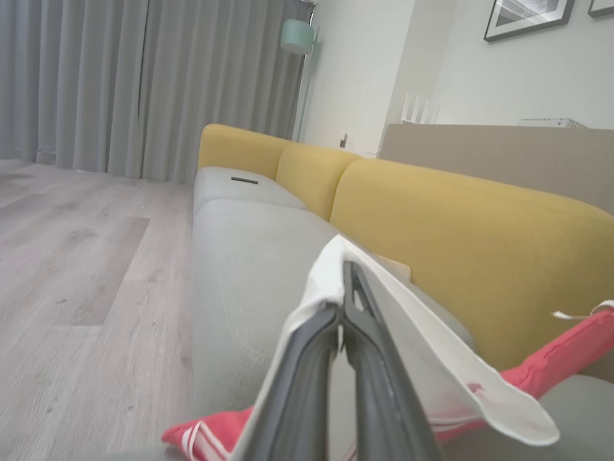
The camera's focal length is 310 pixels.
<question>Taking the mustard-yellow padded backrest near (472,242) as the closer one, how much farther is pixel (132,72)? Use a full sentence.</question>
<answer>The additional distance from the camera to pixel (132,72), beyond the mustard-yellow padded backrest near (472,242), is 2.25 meters.</answer>
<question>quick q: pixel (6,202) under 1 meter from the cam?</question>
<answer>Nope.</answer>
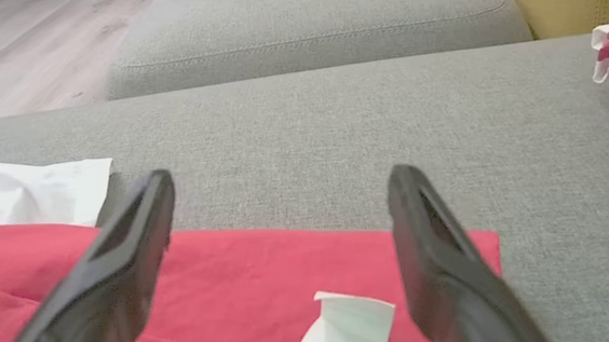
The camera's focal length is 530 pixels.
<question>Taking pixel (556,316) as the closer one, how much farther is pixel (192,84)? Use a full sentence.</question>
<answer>The additional distance from the camera to pixel (192,84), beyond pixel (556,316), is 0.45 meters.</answer>
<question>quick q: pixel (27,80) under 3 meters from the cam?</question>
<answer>Yep.</answer>
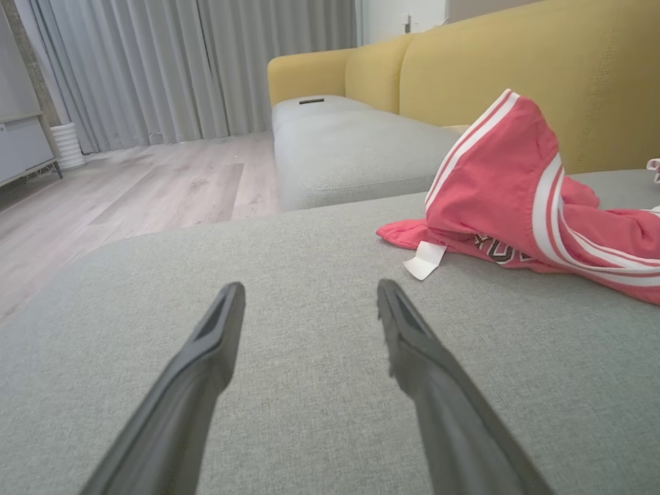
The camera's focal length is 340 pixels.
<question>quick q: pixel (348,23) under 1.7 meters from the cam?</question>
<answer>Nope.</answer>
